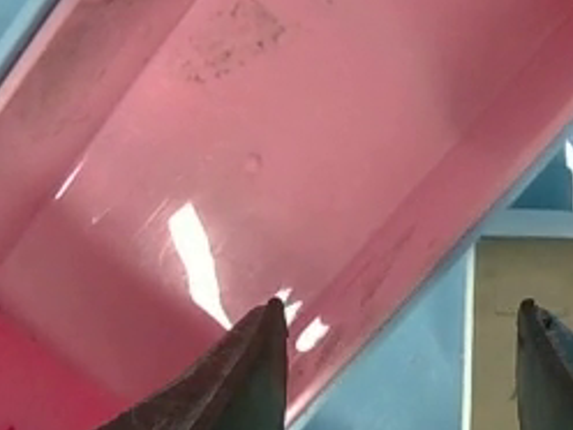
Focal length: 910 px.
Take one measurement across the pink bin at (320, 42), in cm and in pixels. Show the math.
Real size ~ 7.5 cm
Edge pixels: (15, 68), (341, 366)
Size in pixels = sqrt((341 - 15)**2 + (366 - 68)**2) = 442 px
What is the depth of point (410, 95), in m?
0.218
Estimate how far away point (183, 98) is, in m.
0.220
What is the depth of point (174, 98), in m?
0.220
